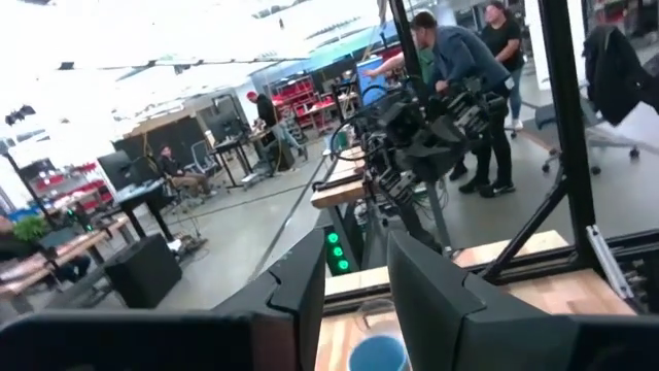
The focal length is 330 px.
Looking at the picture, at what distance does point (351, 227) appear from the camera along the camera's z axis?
7.807 ft

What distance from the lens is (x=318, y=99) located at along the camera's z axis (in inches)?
227.23

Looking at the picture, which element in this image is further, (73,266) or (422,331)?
(73,266)

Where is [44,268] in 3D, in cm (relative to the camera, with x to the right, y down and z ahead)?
(-233.9, 65.4, 269.2)

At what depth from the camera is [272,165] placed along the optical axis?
641.9 cm

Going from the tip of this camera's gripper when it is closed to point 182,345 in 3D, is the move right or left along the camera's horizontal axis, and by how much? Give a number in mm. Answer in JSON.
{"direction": "left", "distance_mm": 26}

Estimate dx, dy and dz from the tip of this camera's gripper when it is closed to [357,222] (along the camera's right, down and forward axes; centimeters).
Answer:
(19.5, 24.5, 250.9)

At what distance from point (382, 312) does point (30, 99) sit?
4.92 meters

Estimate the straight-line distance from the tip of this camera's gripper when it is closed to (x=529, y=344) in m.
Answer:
0.07

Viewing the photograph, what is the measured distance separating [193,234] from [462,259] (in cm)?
439.2

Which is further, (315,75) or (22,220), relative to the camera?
(315,75)

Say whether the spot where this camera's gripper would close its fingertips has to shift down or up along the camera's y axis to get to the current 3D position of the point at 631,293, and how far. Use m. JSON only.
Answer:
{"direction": "down", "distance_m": 0.191}

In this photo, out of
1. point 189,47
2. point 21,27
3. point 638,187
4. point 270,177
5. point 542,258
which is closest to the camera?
point 542,258

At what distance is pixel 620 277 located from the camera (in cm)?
68.5

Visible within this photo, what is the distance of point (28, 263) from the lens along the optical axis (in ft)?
9.58

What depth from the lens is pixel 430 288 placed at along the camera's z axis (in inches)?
2.77

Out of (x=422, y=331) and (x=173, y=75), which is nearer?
(x=422, y=331)

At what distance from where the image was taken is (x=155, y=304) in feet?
10.61

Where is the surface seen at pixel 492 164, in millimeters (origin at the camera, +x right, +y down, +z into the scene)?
(1623, -241, 3349)

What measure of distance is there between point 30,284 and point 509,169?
162.09 inches

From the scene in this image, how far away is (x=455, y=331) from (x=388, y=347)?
0.43 meters

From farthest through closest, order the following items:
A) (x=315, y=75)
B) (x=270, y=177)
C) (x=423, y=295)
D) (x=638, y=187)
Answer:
(x=270, y=177) > (x=315, y=75) > (x=638, y=187) > (x=423, y=295)

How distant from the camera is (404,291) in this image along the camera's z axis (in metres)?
0.09

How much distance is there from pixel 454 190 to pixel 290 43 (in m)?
3.49

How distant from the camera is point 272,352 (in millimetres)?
42

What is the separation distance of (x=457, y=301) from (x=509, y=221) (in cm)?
293.9

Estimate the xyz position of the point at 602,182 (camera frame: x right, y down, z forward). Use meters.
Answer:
(2.125, -0.042, 2.584)
